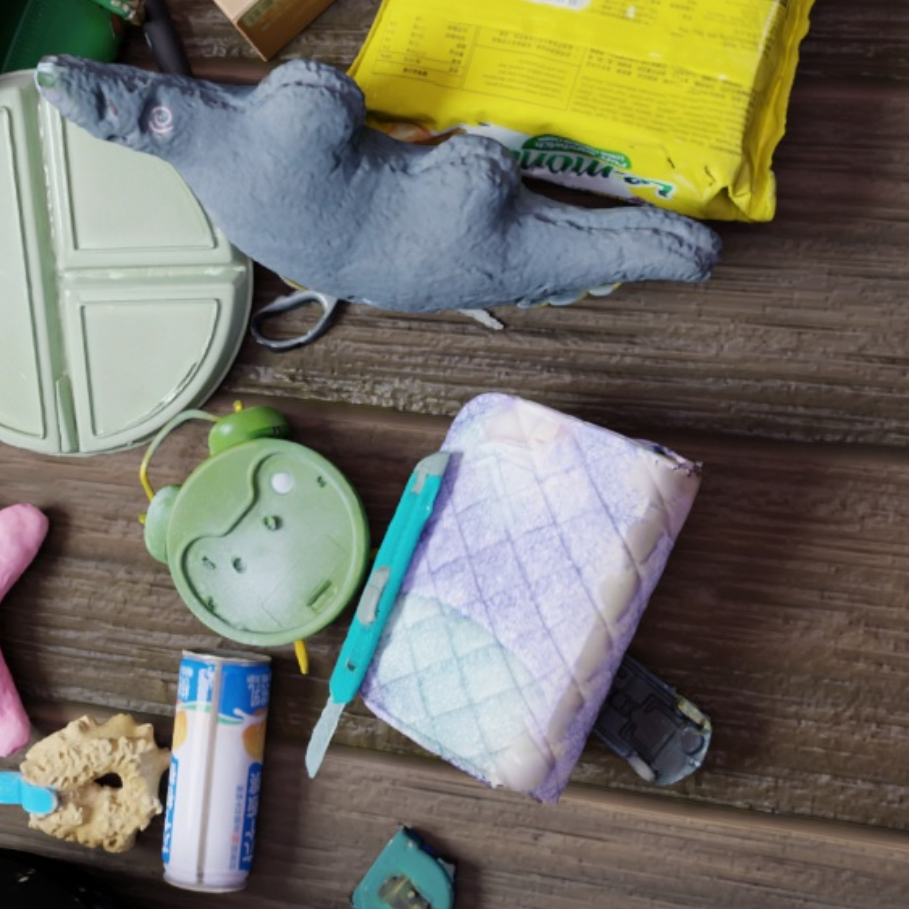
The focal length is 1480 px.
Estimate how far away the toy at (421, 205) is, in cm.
78.5
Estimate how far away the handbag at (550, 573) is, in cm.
79.0
